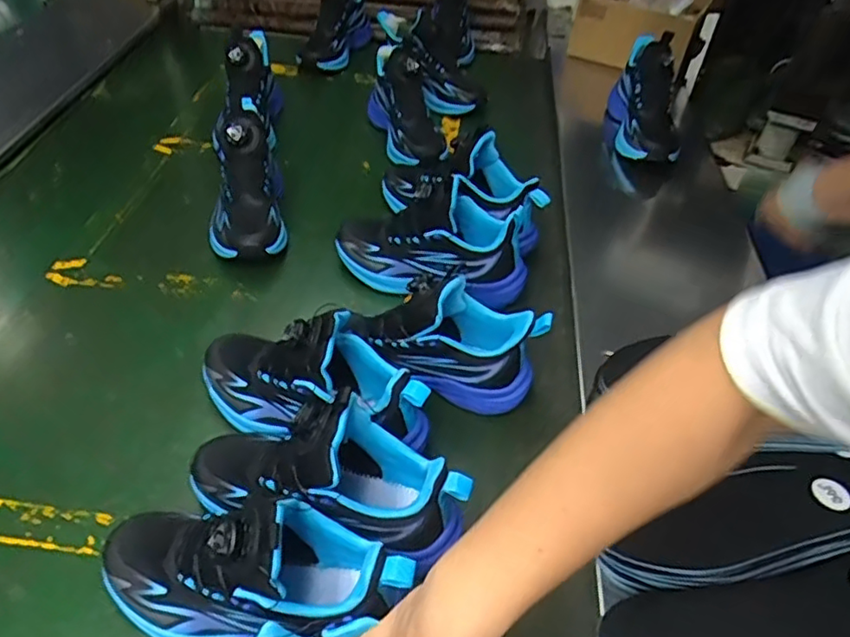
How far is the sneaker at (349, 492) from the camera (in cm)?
47.6
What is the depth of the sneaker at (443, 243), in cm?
69.0
